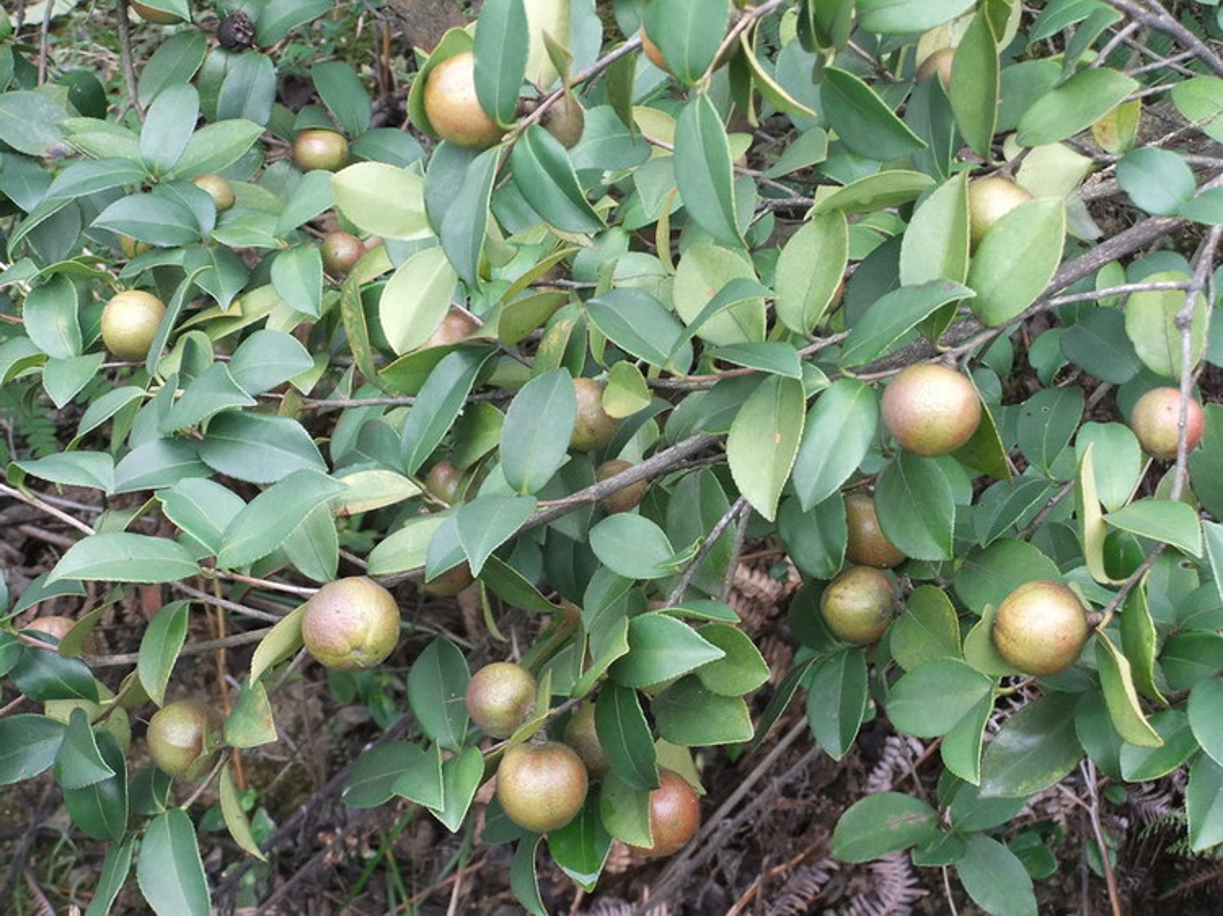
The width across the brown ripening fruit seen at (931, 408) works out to 33 mm.
